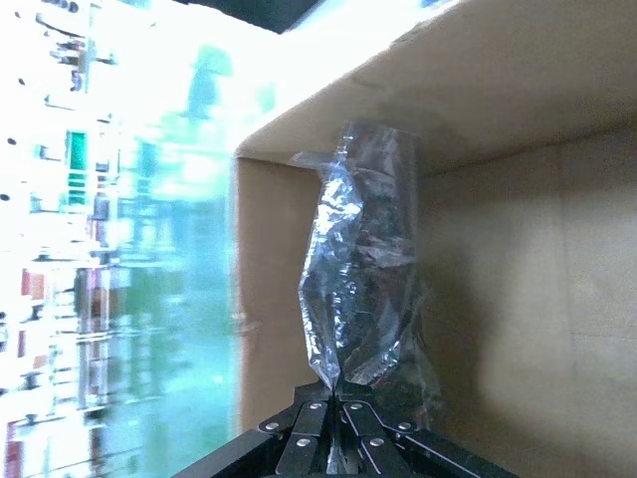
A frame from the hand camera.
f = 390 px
1. Estimate the real-world distance between the spot at (293, 358) and the spot at (540, 191).
19.0 centimeters
2. Please tell me the depth of the spot at (551, 366) as seen from the camera.
23.5 centimeters
3. Which of these two is further from the camera: the spot at (293, 358), the spot at (357, 135)?
the spot at (293, 358)
4. Depth to the spot at (301, 29), please.
47.3 centimeters
5. Guess how far the spot at (502, 325) is from the lens.
26.1 centimeters
6. depth from camera for the spot at (437, 209)
30.6 centimeters
